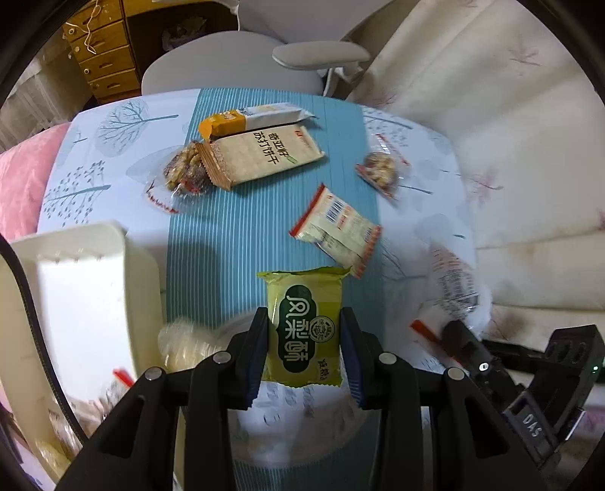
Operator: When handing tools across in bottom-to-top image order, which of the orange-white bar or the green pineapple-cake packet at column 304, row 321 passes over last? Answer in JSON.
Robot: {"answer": "the orange-white bar"}
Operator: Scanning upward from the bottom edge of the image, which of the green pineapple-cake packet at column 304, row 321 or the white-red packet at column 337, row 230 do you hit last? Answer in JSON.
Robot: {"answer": "the white-red packet"}
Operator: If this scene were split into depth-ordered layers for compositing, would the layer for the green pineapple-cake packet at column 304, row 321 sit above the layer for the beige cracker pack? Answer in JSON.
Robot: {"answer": "yes"}
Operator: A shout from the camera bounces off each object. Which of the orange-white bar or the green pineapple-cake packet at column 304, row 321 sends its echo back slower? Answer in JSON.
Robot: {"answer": "the orange-white bar"}
